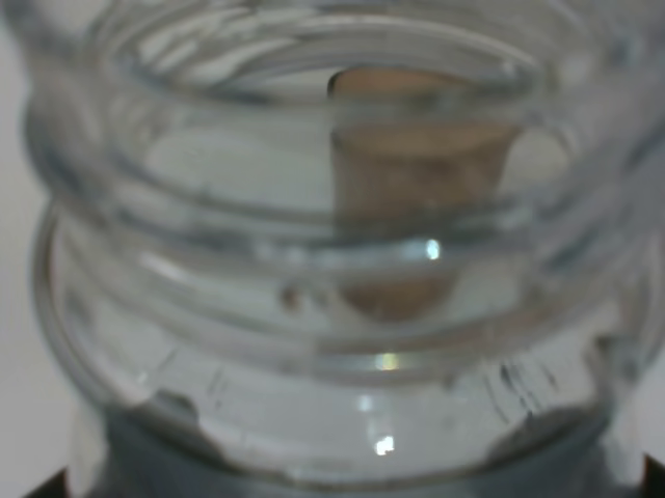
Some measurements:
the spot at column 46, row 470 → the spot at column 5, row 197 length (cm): 13.2
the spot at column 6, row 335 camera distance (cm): 24.4
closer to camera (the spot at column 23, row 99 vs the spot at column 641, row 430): spot at column 641, row 430
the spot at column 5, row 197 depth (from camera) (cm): 28.6
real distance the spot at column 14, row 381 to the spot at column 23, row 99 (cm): 15.9
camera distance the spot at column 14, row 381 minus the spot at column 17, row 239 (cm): -3.9
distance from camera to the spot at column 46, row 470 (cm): 21.3
